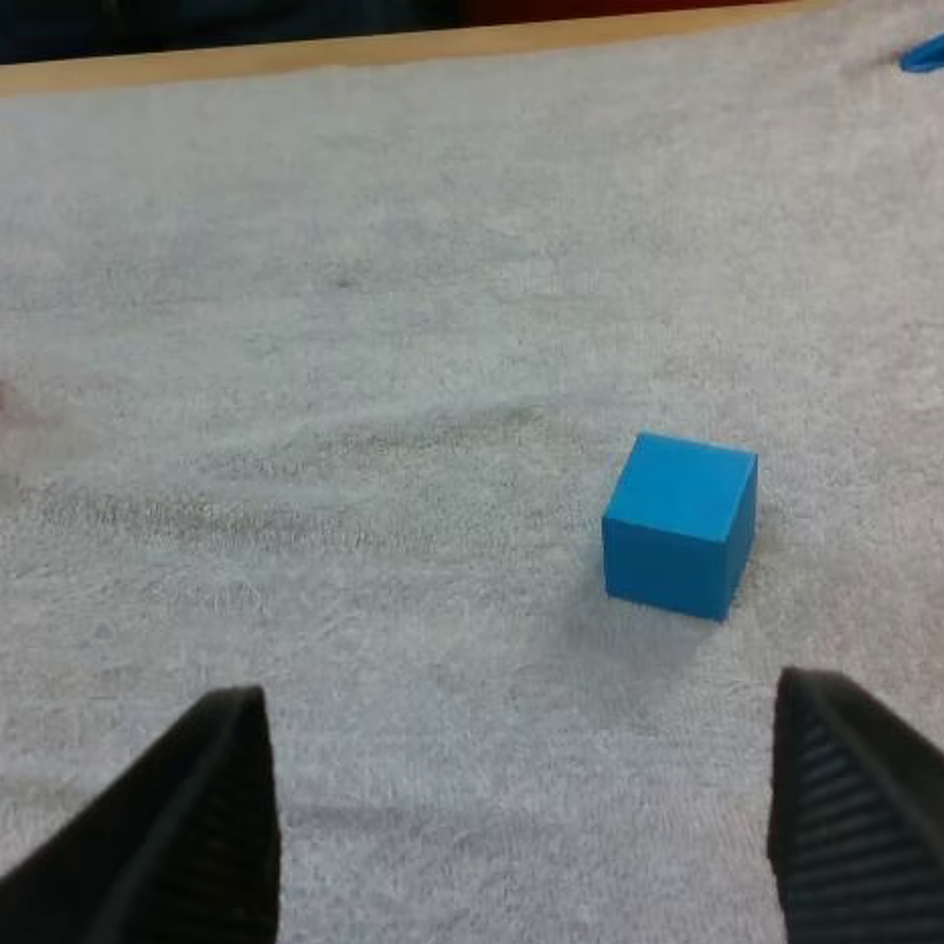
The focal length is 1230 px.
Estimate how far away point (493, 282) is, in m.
0.537
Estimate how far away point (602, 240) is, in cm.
54.6
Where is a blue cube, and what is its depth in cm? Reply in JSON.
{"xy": [683, 507], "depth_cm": 38.4}
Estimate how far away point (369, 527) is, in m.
0.446
